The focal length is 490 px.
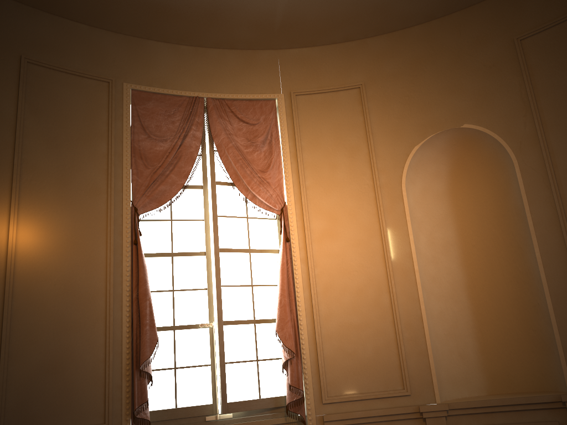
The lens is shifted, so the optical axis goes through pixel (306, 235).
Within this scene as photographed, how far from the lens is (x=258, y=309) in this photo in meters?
4.21

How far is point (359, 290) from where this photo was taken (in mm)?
4126

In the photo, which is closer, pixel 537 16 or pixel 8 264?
pixel 8 264

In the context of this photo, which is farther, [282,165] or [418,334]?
[282,165]

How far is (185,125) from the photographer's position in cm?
434

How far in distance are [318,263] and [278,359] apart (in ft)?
2.90

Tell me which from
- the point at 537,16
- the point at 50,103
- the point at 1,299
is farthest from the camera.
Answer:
the point at 537,16

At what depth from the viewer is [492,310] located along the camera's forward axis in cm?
427

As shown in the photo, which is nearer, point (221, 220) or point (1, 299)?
point (1, 299)

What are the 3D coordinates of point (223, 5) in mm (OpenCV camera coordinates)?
(-695, -1945, 4152)

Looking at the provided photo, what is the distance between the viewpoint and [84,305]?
11.7ft

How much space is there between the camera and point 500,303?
4.24m

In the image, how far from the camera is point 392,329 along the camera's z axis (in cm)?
401

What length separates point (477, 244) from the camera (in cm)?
444

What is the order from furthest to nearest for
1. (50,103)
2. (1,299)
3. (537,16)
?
(537,16) → (50,103) → (1,299)

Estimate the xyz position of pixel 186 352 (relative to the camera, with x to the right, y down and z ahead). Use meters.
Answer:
(-0.98, 0.96, 4.00)

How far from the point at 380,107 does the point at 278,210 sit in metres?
1.36

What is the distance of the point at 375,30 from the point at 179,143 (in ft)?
7.02

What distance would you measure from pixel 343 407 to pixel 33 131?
10.4 feet

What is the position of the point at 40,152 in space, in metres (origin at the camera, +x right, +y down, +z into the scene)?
(-2.00, -0.62, 3.69)

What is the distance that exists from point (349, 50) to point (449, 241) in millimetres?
2069

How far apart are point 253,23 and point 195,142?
119 cm

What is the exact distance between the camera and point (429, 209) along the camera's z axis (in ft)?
14.9
